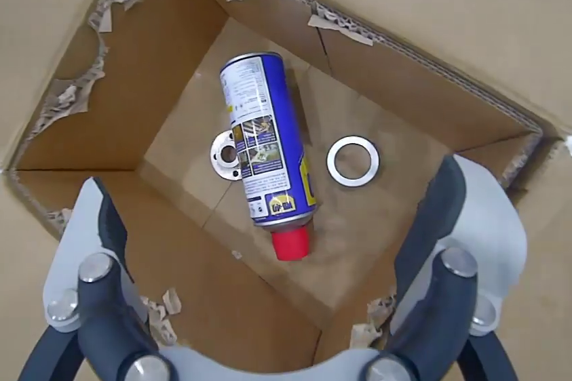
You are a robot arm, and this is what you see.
1. What's the overall length of the spray can? (in inches) Tell me briefly.
I'd put the spray can at 7.7 inches.
2. Which one's nearer, the flange or the spray can? Tell me briefly.
The spray can, I think.
3. How much is the distance from the spray can at (268, 139) to the flange at (223, 156)? (in inches) Tell me briefly.
My estimate is 3.8 inches.
4. Test: the spray can width greater than 1 inch? Write 1 for yes and 0 for no.
1
